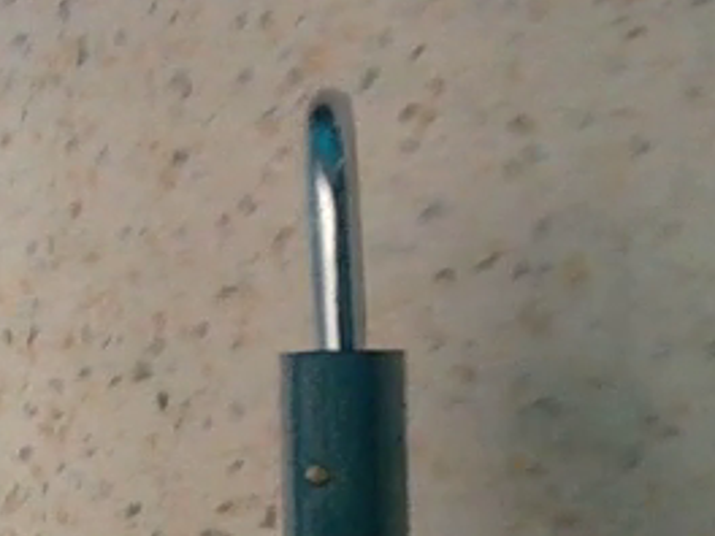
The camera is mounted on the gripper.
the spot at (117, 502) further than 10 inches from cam no
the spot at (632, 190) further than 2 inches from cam yes
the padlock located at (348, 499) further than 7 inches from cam no
